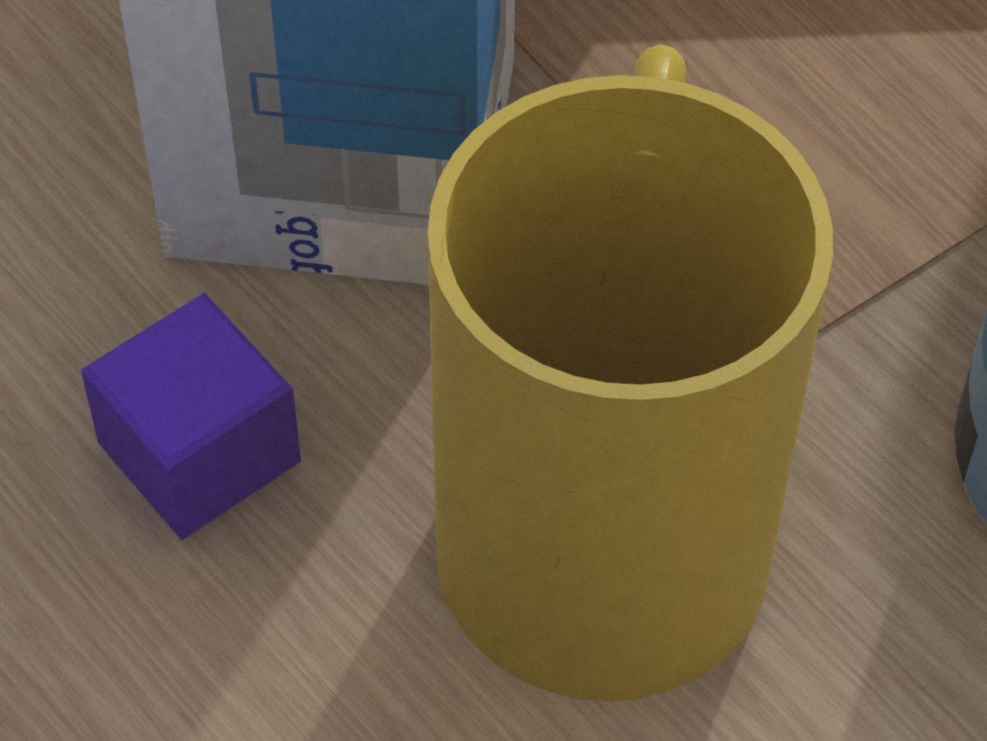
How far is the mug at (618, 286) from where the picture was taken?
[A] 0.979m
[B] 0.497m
B
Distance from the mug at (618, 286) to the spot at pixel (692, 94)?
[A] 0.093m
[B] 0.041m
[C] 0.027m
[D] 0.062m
D
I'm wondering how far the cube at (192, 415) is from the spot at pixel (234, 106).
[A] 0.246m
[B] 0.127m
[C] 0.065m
C
